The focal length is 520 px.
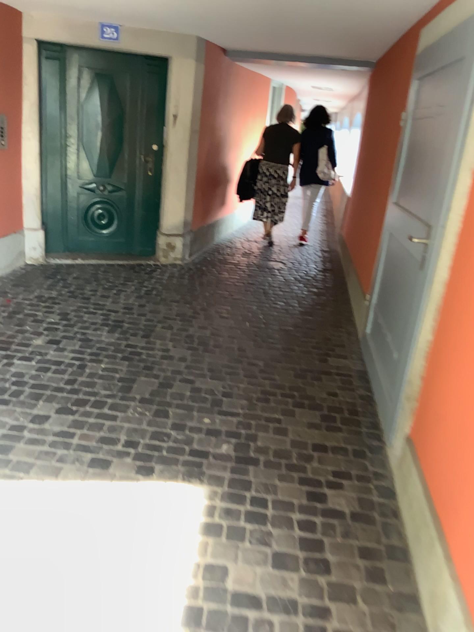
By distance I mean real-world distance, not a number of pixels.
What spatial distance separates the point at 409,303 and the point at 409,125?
49.9 inches

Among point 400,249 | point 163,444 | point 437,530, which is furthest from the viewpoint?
point 400,249

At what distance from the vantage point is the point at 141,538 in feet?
6.20

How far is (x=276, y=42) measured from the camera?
4496 millimetres

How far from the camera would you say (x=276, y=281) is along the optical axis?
4945 mm

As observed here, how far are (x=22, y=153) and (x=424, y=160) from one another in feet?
11.0

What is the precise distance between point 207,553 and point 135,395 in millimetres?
1148

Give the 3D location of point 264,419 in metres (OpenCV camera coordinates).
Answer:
(0.15, 0.58, 2.74)

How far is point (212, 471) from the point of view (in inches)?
90.0

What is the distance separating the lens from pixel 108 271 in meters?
4.89

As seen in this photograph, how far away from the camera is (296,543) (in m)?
1.95

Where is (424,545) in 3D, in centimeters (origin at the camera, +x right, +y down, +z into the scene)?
(70, 88, 194)

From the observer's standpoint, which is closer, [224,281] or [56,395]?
[56,395]

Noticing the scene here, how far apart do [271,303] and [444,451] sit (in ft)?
8.68

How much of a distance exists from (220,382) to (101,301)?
1.51 meters

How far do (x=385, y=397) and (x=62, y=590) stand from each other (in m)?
1.79

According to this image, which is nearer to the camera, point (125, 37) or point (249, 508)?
point (249, 508)

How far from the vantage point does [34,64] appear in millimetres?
4414

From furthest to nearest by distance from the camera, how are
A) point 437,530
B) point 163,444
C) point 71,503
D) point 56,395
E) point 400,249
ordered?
point 400,249
point 56,395
point 163,444
point 71,503
point 437,530

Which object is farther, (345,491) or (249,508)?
(345,491)

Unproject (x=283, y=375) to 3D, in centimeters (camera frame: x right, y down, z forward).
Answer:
(30, 41, 324)

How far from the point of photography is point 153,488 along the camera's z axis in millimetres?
2137

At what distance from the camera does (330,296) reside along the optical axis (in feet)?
15.3
